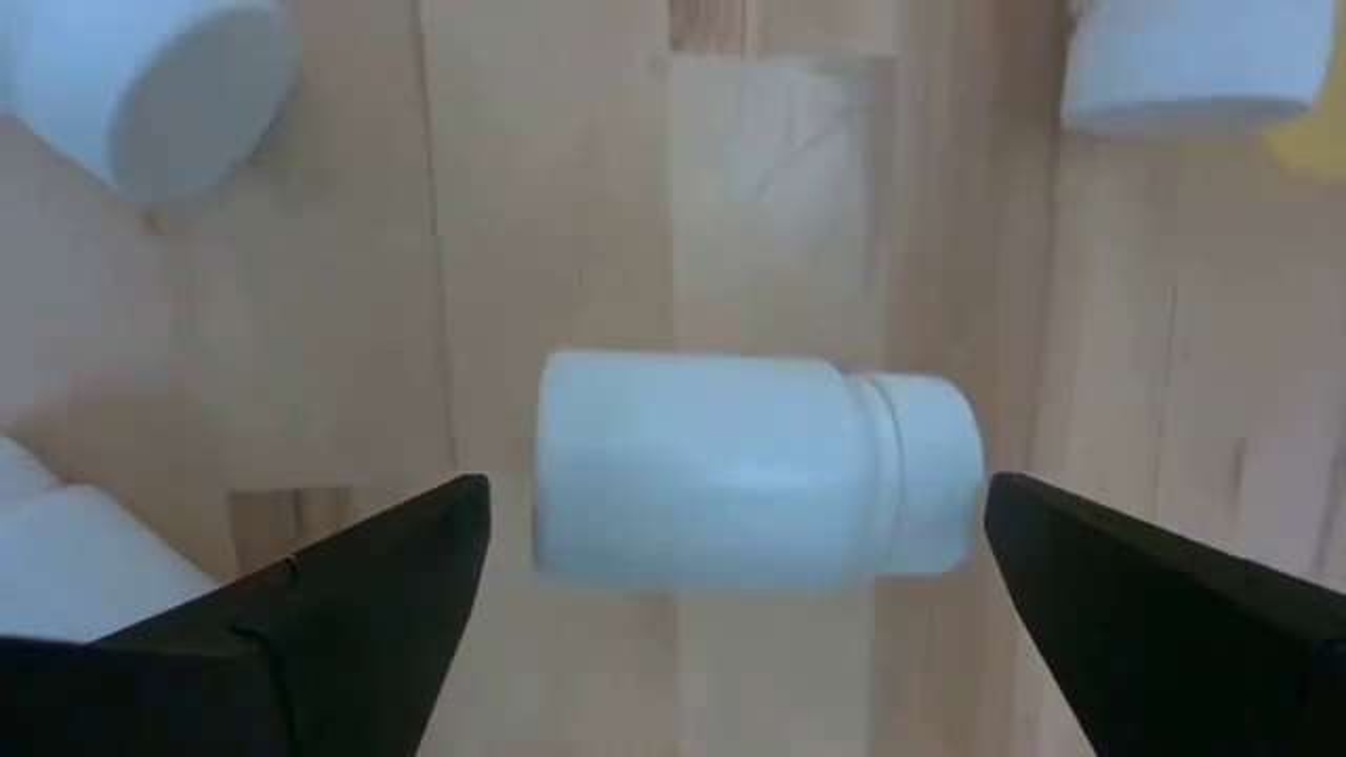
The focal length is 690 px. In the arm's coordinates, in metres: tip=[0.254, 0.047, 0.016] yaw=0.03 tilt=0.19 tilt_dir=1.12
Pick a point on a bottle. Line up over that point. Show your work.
Bottle: pixel (741, 472)
Where the gripper would land: (742, 498)
Offset right in the picture ≈ -0.002 m
Offset up in the picture ≈ 0.007 m
Picture right, in the arm's axes = (cos(yaw), sin(yaw)) = (cos(0.03), sin(0.03)) = (1.000, 0.030)
Picture up, in the arm's axes = (-sin(yaw), cos(yaw)) = (-0.030, 1.000)
Move = offset right · picture right + offset up · picture up = -0.002 · (1.000, 0.030) + 0.007 · (-0.030, 1.000) = (-0.002, 0.007) m
New position = tip + move = (0.254, 0.047) + (-0.002, 0.007) = (0.252, 0.054) m
Distance to move = √((-0.002)² + 0.007²) = 0.007 m
Lined up before moving (within 0.02 m)? 0.007 < 0.02, so yes
